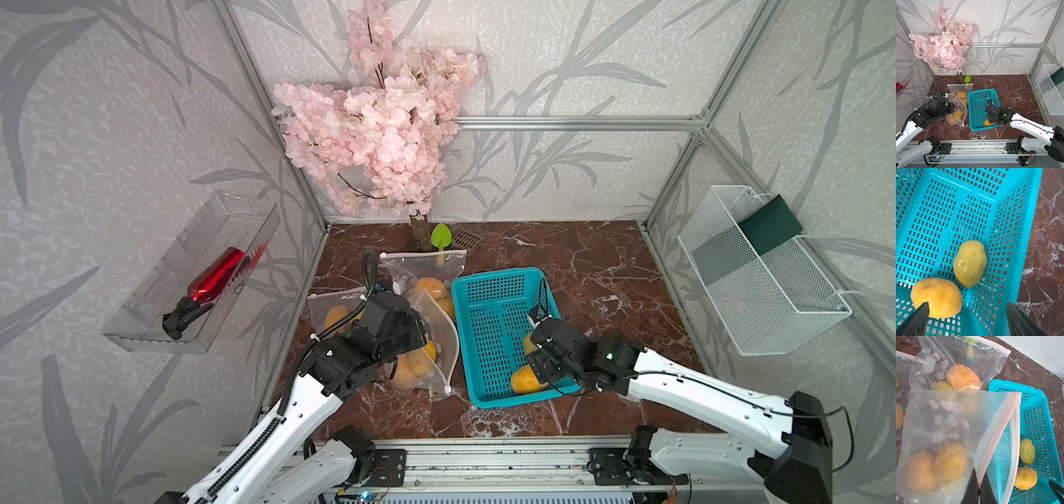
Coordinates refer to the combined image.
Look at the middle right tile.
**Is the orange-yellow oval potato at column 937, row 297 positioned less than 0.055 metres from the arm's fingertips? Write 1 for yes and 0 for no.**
0

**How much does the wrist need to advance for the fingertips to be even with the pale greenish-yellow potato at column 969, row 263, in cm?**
8.8 centimetres or so.

